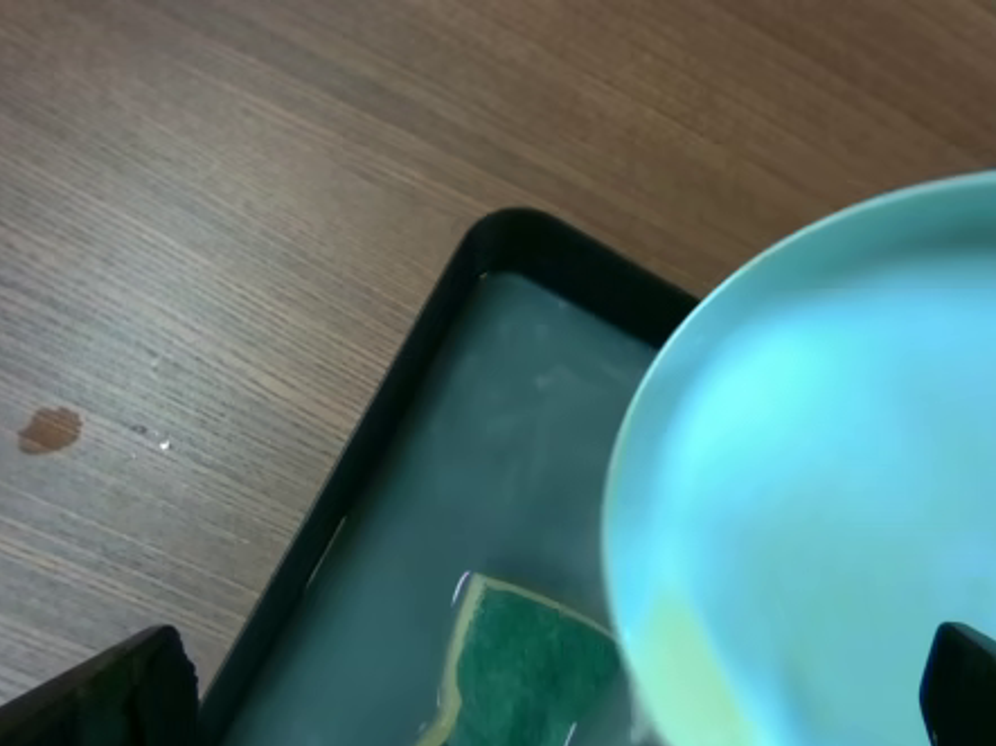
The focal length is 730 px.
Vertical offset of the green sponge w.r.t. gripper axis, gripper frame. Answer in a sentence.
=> It's 12.8 centimetres down.
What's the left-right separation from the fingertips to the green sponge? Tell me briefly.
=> 1.0 centimetres to the left.
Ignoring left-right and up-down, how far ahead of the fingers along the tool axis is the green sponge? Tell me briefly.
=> Around 12.6 centimetres to go.
